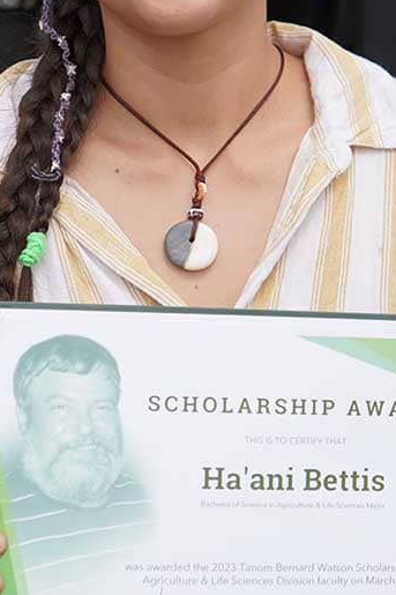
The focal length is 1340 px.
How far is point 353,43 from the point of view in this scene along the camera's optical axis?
236cm

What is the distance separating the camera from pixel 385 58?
2325 mm

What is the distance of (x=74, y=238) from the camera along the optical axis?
2.98 feet

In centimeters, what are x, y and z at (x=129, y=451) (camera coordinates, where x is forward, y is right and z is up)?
(79, -4, -9)

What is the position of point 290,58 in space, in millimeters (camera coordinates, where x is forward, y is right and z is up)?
(1049, 73, 188)

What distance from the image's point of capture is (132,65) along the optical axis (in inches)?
37.9

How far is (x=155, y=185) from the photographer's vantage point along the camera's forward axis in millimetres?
960

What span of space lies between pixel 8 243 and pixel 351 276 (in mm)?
235

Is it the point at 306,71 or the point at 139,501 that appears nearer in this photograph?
the point at 139,501

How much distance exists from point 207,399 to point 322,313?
0.28ft

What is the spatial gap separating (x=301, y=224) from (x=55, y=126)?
185 mm

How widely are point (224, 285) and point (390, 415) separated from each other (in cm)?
17

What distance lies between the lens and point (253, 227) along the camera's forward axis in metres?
0.94

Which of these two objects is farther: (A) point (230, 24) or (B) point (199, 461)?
(A) point (230, 24)

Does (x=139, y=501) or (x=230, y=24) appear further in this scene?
(x=230, y=24)

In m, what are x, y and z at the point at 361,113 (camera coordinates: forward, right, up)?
(0.95, 0.12, 0.13)

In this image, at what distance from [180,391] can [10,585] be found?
5.9 inches

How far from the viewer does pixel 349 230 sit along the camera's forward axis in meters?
0.92

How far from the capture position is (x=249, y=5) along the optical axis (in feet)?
3.10

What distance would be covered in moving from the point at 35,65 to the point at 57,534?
0.38 m

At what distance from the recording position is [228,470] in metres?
0.80
